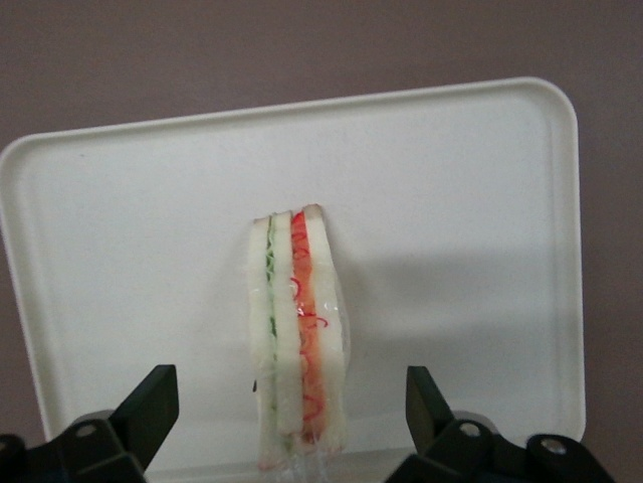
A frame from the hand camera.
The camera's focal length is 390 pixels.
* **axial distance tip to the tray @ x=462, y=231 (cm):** 11
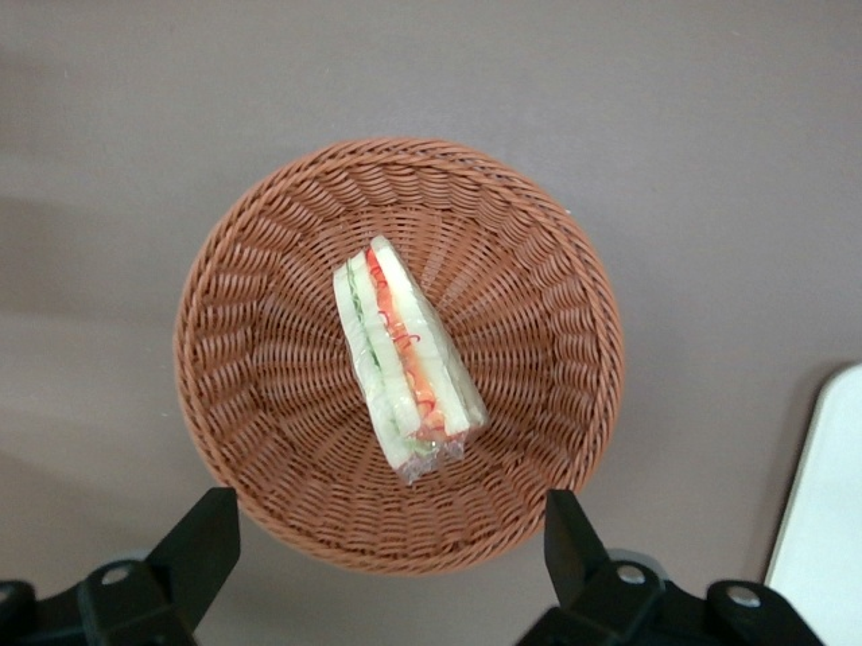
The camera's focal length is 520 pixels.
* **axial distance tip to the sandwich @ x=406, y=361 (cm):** 13
